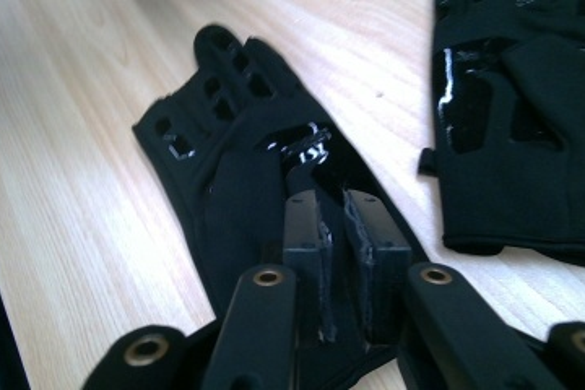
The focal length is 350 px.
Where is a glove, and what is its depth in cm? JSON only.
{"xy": [244, 143], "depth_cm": 18.4}
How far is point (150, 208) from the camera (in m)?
0.195
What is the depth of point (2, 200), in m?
0.210
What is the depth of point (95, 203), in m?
0.200
